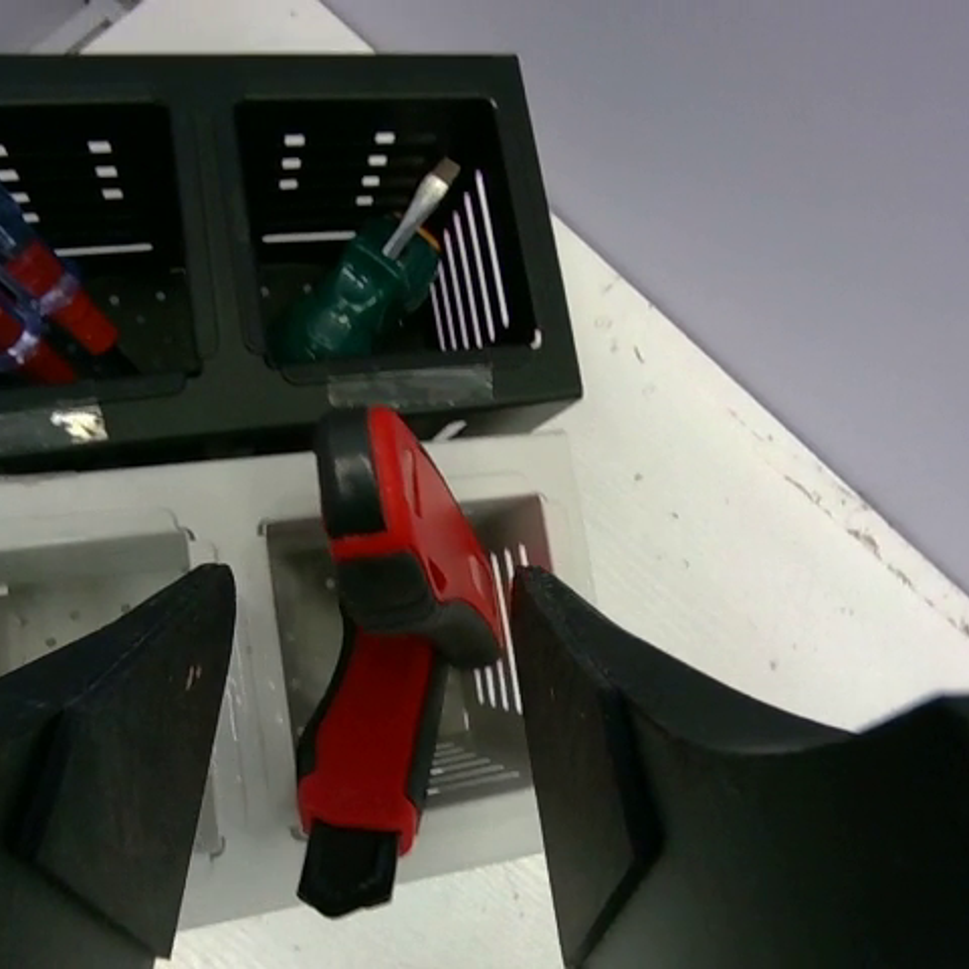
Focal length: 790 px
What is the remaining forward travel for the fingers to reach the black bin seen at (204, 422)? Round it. approximately 6 cm
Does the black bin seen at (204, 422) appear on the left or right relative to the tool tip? left
